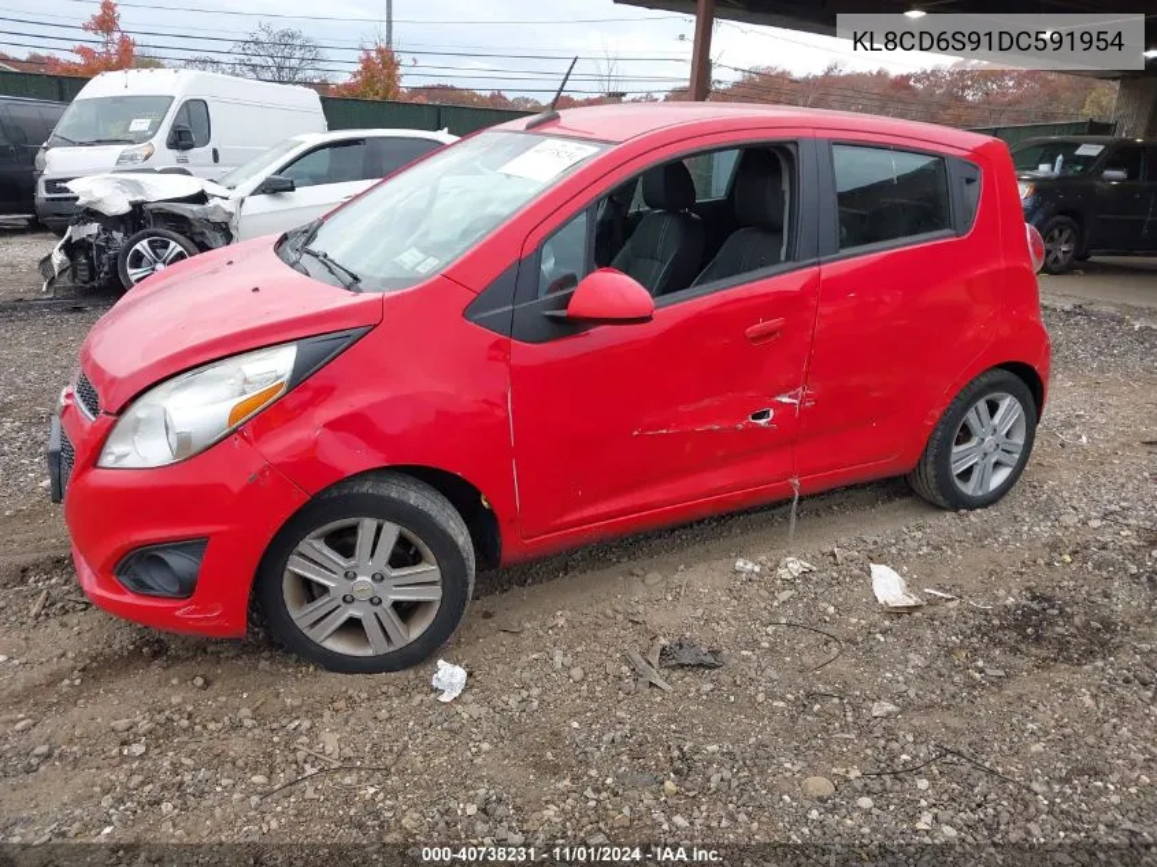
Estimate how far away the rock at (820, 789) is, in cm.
242.0
